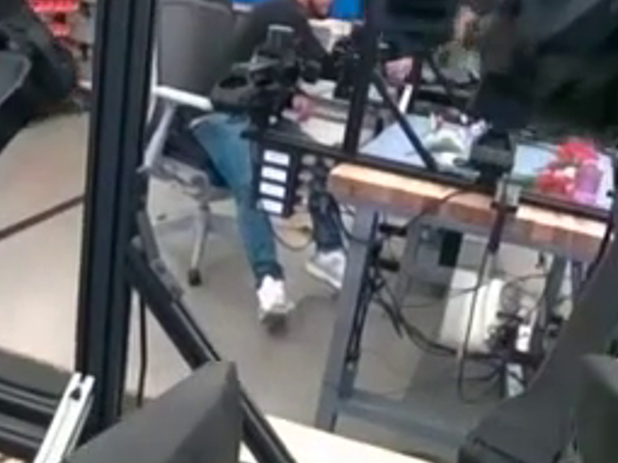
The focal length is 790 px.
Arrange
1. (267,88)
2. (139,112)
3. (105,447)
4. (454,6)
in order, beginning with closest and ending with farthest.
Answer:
(105,447) < (454,6) < (139,112) < (267,88)

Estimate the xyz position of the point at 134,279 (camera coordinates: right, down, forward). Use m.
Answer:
(-0.140, 0.039, 0.632)

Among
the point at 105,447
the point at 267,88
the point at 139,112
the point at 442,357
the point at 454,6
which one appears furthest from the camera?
the point at 442,357

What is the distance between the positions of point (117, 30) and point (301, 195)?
1.531m

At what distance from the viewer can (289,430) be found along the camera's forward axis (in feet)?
2.670

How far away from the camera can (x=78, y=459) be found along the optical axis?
0.075m

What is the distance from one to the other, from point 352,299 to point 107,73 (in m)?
1.478

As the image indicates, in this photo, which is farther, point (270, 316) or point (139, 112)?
point (270, 316)

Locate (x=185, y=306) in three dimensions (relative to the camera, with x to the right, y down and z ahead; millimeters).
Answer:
(-100, 61, 637)

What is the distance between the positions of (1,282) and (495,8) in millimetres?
2972

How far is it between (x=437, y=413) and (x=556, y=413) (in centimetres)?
163.3

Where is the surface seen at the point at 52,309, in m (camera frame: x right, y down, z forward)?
(-0.928, 0.281, 2.832)

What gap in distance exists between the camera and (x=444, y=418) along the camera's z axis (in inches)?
84.07

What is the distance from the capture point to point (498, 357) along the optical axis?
2454 mm

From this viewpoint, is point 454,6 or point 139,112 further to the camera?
point 139,112

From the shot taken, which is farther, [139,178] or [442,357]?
[442,357]

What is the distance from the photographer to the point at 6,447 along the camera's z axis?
0.720 m

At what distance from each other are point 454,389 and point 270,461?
179.3 centimetres

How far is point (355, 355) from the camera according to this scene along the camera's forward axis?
2.080 metres

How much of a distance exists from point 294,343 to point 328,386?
58.4 cm

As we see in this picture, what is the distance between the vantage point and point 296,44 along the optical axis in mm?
2150

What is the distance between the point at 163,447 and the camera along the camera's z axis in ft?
0.254

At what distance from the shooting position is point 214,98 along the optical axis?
6.654 feet
